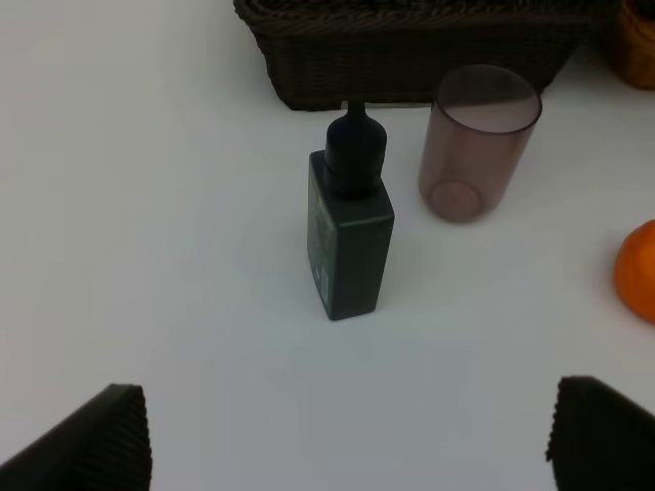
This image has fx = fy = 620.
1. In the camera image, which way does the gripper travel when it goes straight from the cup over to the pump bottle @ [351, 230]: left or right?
left
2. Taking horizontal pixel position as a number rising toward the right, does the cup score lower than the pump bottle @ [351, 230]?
no
